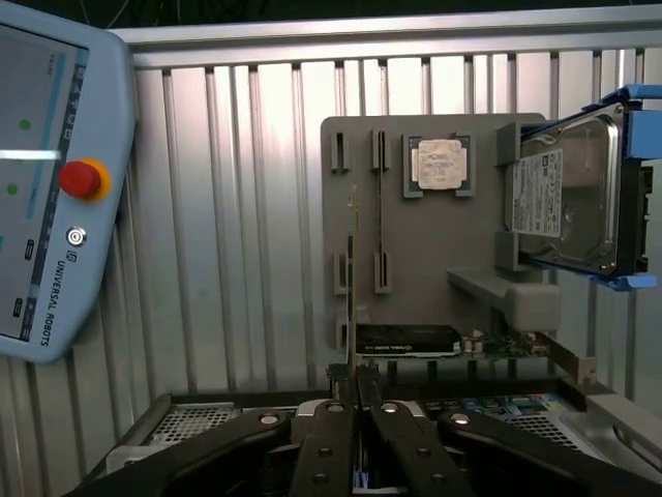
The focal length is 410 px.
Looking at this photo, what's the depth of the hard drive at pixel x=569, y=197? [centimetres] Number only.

27.3

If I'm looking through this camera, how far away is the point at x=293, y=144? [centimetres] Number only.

38.1

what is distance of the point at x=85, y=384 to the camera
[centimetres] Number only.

40.2

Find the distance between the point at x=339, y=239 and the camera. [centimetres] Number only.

38.1

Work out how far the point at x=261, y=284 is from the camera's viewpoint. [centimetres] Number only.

39.2

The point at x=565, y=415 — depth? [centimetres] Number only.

34.7

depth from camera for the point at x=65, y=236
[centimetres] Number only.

34.8

